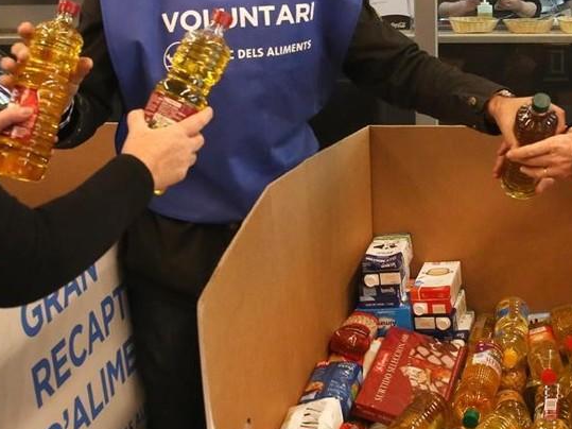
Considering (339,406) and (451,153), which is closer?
(339,406)

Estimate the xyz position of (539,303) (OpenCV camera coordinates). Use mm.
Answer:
(646, 227, 2400)

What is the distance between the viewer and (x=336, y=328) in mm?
2225

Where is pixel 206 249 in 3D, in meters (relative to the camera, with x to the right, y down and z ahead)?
(-0.15, 0.07, 1.88)

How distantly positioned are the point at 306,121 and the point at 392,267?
0.44 meters

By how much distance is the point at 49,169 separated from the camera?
7.39 ft

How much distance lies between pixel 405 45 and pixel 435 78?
4.0 inches

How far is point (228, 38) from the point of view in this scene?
1.82m

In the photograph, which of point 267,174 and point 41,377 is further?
point 267,174

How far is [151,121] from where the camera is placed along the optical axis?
1372mm

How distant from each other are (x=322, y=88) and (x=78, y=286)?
66 centimetres

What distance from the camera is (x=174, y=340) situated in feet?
6.16

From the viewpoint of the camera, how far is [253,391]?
1.59 meters

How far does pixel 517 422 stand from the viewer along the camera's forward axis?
5.93 ft

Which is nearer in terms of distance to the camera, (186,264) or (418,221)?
(186,264)

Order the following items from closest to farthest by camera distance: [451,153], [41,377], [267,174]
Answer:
[41,377]
[267,174]
[451,153]

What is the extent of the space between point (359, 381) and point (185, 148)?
0.87m

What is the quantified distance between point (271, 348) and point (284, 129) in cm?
47

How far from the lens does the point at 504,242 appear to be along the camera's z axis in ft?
7.77

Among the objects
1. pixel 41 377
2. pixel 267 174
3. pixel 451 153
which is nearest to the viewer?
pixel 41 377

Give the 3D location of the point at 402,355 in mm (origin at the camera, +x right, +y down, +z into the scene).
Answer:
(253, 303, 2067)

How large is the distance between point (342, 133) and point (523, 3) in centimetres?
76

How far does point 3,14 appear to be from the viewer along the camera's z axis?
341 cm
